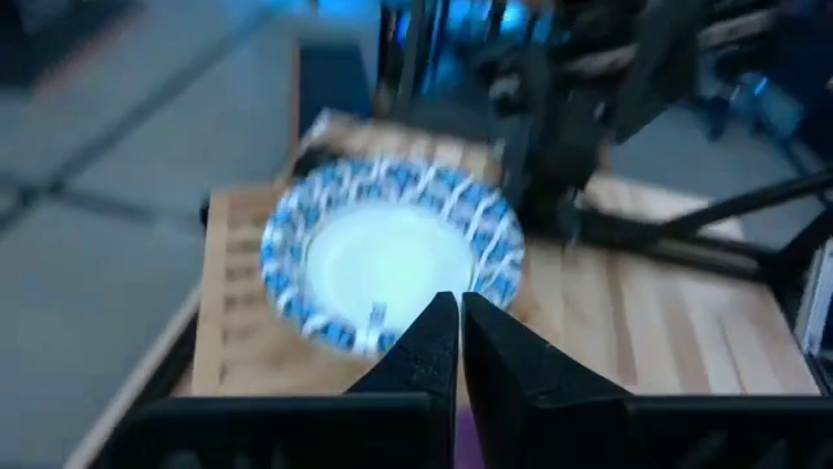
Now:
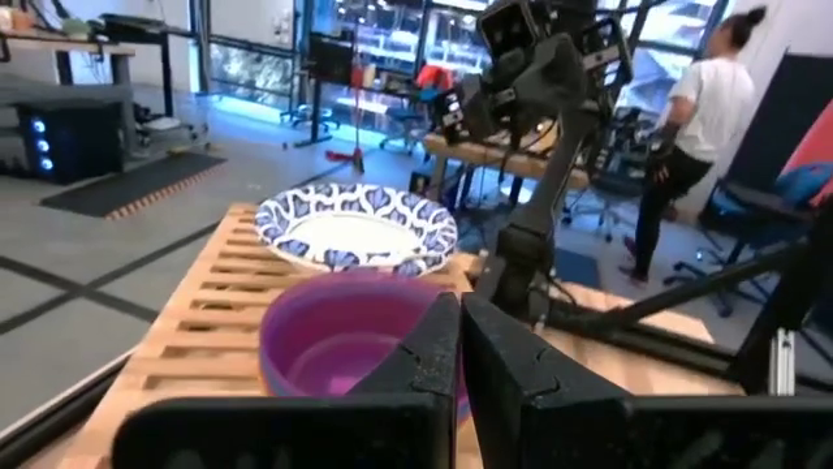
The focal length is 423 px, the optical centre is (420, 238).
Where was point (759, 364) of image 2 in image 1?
[794, 266]
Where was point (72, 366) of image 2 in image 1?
[63, 277]
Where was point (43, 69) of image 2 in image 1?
out of view
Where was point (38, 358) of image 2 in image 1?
[23, 272]
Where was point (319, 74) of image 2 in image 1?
out of view
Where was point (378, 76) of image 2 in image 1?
out of view
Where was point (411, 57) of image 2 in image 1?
out of view
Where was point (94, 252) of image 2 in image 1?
[34, 141]
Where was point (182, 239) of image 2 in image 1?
[132, 113]
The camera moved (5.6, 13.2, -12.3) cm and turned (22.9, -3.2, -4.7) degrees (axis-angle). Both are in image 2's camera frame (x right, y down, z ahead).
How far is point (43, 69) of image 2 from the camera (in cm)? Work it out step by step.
In image 1: out of view, so can't triangulate
Depth ≈ 308.8 cm
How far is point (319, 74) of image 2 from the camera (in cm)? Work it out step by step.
In image 1: out of view, so can't triangulate
Depth ≈ 432.0 cm
